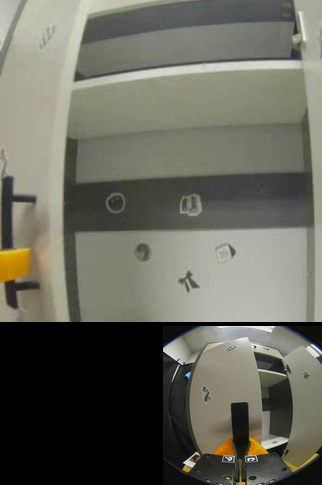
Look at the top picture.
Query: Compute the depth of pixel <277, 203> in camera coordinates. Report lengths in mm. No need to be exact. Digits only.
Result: 660
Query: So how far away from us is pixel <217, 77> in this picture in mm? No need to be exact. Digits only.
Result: 482
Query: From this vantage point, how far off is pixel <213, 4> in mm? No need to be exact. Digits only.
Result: 521
